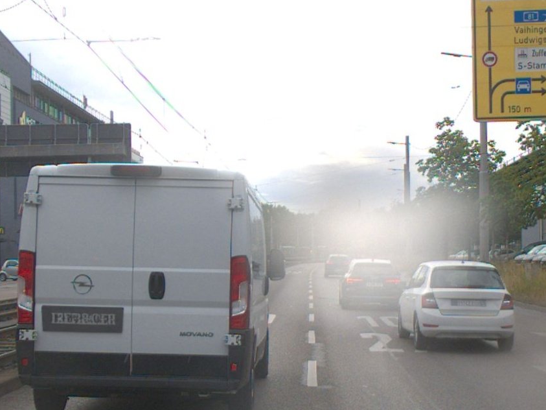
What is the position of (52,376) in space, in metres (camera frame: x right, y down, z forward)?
(-1.73, 1.28, 8.18)

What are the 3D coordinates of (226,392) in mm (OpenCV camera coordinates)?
(-364, 1391, 8111)

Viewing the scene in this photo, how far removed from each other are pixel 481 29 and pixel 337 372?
1856 cm

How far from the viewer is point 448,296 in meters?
16.6

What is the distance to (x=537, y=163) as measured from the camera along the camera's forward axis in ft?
114

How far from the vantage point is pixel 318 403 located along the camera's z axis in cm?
1067

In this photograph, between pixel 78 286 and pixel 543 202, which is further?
pixel 543 202

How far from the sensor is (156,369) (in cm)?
815

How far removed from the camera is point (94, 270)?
8254mm

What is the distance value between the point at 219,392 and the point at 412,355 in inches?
342

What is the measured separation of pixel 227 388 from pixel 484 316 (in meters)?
9.17

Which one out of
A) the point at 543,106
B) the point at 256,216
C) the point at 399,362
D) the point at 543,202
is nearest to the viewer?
the point at 256,216

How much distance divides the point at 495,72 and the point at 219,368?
2294cm

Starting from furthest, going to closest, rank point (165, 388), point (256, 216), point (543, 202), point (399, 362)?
1. point (543, 202)
2. point (399, 362)
3. point (256, 216)
4. point (165, 388)

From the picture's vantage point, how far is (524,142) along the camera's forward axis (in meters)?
34.4

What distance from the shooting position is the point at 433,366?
1426cm

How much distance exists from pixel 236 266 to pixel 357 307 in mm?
21309

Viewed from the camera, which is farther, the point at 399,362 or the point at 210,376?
the point at 399,362

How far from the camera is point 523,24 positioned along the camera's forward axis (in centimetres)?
2952

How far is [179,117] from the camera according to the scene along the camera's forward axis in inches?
325

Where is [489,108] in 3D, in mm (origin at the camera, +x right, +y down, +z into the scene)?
(6125, -2596, 29543)

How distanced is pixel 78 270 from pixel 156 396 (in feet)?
3.71
